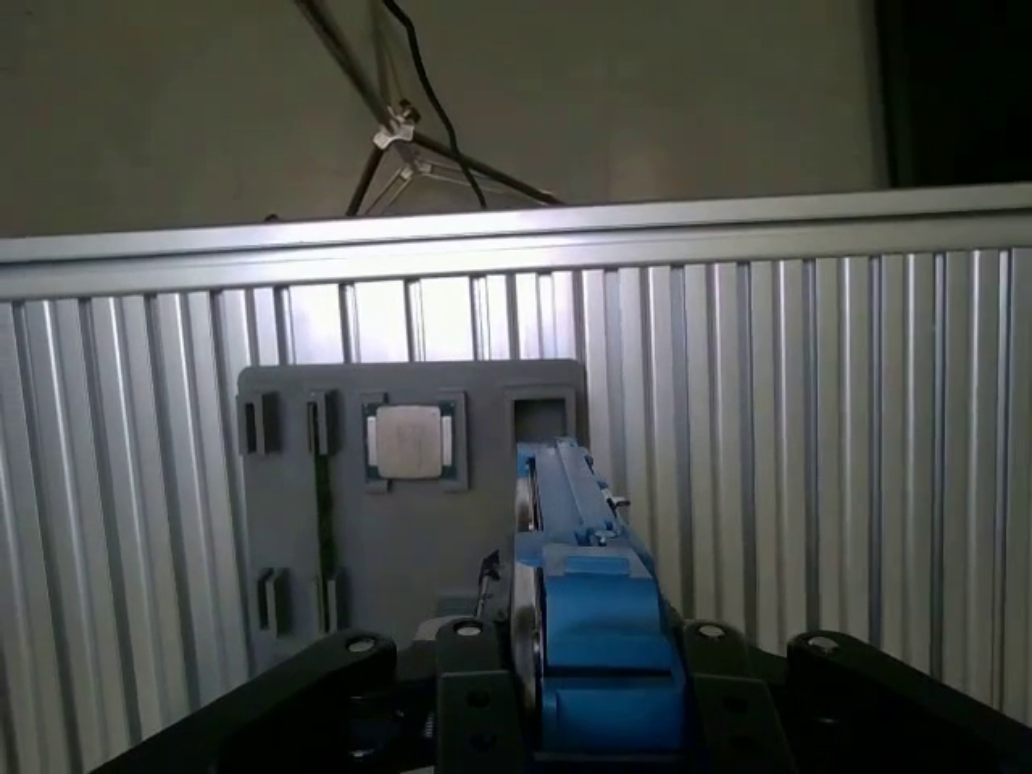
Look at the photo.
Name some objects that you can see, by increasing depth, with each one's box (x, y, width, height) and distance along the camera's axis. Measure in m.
- gray plastic board: [237, 360, 352, 309]; 0.386 m
- metal tripod stand: [295, 0, 266, 216]; 0.846 m

